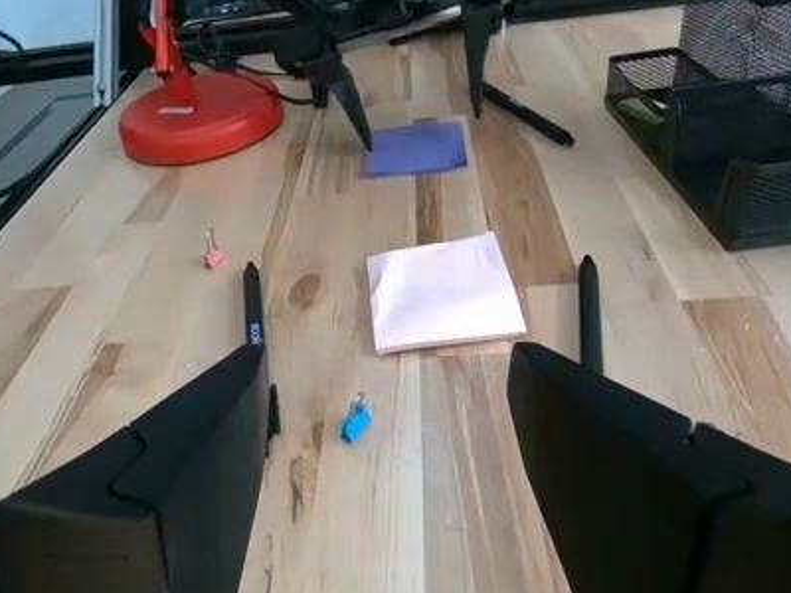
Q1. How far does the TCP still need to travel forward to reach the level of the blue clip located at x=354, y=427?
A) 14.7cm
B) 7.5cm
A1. A)

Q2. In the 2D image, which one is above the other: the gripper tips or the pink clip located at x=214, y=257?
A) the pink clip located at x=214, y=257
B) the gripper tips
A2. A)

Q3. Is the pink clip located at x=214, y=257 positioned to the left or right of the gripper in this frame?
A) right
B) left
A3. B)

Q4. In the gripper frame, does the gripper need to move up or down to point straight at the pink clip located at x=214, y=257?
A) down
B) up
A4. A)

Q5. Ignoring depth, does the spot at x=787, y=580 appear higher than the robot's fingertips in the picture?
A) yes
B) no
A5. B)

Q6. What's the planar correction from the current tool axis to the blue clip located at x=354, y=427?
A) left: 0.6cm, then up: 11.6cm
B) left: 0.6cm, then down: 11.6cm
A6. B)

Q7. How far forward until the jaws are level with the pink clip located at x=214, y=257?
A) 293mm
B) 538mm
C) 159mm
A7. A)

